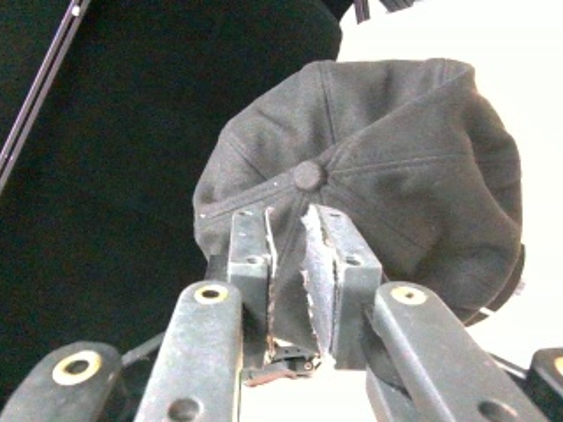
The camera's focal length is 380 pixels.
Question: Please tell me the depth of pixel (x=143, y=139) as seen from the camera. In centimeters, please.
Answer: About 111 centimeters.

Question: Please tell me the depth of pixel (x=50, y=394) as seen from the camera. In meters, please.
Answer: I'd say 0.05 meters.

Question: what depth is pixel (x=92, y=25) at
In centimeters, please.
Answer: That's 97 centimeters.

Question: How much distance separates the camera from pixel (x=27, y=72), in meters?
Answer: Approximately 0.92 meters.

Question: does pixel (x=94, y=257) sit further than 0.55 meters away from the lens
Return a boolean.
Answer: True

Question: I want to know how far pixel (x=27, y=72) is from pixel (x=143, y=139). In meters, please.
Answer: Around 0.33 meters.

